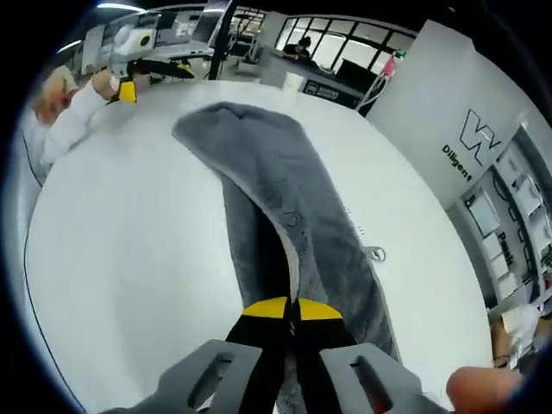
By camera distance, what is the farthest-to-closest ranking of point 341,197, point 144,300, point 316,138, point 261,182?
point 316,138 > point 341,197 > point 261,182 > point 144,300

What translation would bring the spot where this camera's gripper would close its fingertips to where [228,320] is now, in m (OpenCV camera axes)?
(-0.065, 0.043, 0.018)

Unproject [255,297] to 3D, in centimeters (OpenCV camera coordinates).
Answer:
(-2.9, 7.9, 16.3)

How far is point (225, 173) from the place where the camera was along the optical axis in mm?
238

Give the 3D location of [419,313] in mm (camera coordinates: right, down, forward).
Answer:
(230, 169, 218)

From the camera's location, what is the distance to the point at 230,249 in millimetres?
184

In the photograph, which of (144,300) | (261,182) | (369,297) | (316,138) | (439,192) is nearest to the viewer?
(144,300)

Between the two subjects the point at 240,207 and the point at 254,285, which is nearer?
the point at 254,285

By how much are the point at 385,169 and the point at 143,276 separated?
582mm

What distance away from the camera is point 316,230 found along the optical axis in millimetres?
234

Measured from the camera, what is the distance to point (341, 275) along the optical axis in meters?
0.206

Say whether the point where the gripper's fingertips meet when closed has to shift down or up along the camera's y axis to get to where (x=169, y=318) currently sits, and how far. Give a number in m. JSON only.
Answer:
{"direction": "down", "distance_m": 0.041}

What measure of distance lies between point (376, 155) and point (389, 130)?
7.091 feet

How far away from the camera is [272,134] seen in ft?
1.119

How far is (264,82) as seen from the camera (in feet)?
7.535

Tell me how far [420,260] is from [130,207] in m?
0.497

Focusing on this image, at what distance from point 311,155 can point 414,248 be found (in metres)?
0.286

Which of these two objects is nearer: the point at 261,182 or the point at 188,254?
the point at 188,254

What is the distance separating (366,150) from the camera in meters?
0.496

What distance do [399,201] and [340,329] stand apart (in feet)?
1.373

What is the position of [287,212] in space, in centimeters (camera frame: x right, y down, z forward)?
(0.2, -0.3, 23.2)

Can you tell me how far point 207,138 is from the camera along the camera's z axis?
26.9 centimetres

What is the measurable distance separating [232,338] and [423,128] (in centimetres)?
264.2

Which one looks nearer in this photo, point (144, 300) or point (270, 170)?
point (144, 300)

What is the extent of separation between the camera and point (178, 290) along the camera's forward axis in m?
0.144

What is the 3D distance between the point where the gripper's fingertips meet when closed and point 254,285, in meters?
0.061

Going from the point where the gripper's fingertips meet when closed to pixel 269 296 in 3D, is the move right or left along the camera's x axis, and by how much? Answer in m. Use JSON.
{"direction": "left", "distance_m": 0.027}
